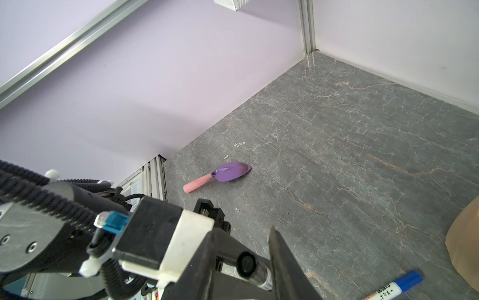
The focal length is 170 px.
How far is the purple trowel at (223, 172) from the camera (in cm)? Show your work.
True span ≈ 20.3 cm
Opposite edges: (184, 185), (249, 165)
Apparent span = √((249 − 184)² + (185 − 165)²) = 68 px
Depth = focal length × true span / apparent span = 170 × 20.3 / 68 = 50.8 cm
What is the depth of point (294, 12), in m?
0.570
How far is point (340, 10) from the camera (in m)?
0.489
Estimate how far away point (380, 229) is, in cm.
29.4
